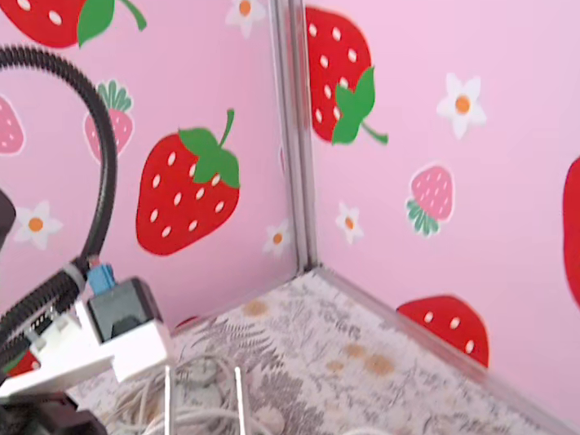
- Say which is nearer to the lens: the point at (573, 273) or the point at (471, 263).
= point at (573, 273)
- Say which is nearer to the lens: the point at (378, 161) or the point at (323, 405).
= point at (323, 405)
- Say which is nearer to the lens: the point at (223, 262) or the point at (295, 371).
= point at (295, 371)
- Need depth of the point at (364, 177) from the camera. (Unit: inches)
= 31.7
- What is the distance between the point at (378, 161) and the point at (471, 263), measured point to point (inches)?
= 6.9
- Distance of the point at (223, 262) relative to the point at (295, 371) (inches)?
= 9.5
